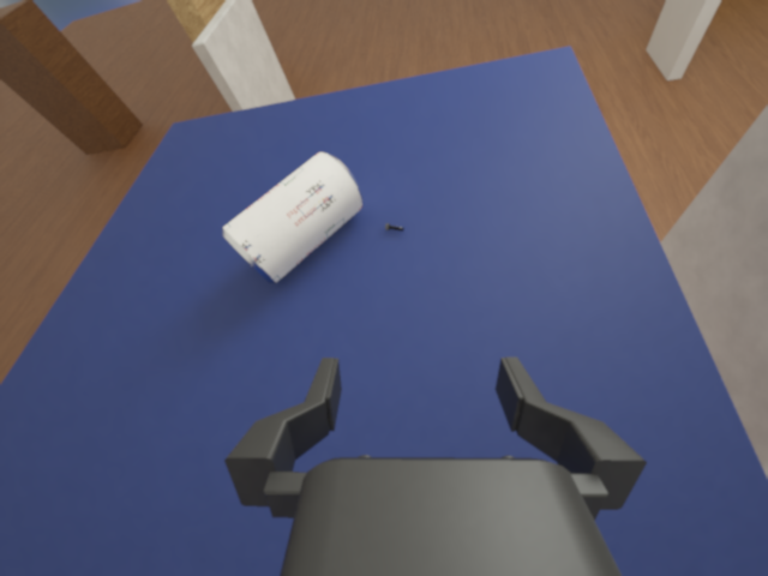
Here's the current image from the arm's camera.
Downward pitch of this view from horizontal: 56 deg
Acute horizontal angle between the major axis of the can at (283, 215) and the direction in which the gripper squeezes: 45 deg
